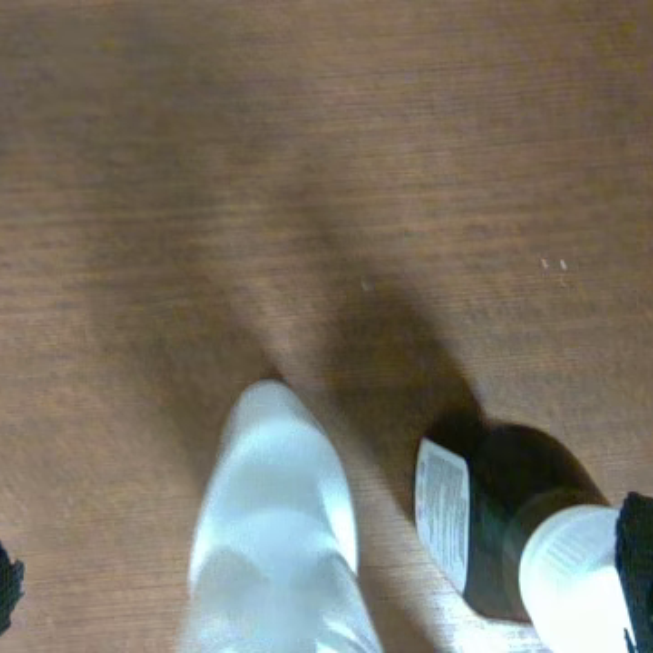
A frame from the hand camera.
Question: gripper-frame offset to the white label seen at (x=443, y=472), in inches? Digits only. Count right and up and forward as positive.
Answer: +1.9, -1.7, +2.9

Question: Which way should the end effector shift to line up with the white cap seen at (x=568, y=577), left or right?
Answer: right

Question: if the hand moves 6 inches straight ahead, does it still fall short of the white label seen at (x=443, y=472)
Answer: nope

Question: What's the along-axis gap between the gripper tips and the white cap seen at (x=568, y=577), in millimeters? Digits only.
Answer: 12

